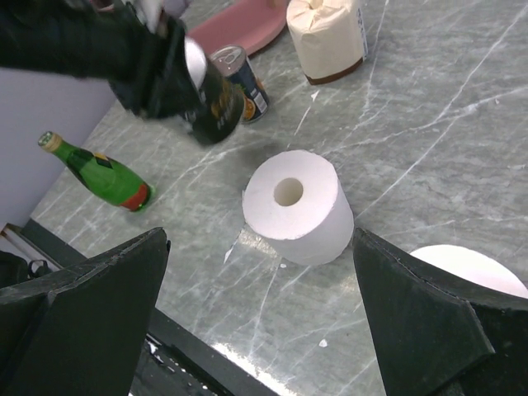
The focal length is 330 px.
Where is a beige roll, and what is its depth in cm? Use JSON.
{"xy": [327, 29], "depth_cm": 45.9}
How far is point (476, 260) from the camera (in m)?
0.262
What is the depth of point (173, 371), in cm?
41.9
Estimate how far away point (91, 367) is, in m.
0.087
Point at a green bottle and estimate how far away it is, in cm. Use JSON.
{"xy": [107, 177], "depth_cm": 50.4}
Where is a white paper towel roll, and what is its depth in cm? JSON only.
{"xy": [295, 206], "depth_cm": 34.7}
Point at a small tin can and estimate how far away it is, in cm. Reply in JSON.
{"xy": [232, 61], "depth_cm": 49.8}
